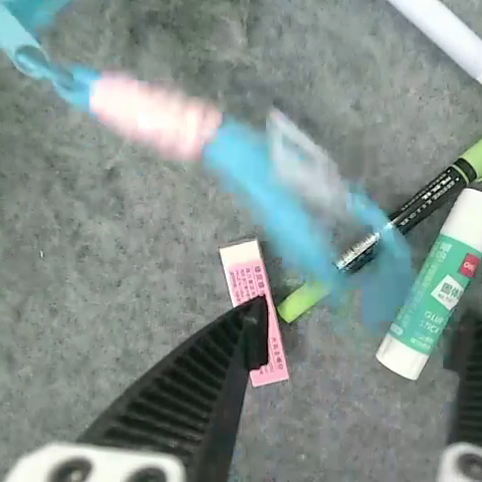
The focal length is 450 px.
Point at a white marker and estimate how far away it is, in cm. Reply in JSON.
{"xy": [453, 41], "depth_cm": 18.3}
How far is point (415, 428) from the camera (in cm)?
20.8
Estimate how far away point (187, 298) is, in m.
0.195
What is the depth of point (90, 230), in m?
0.189
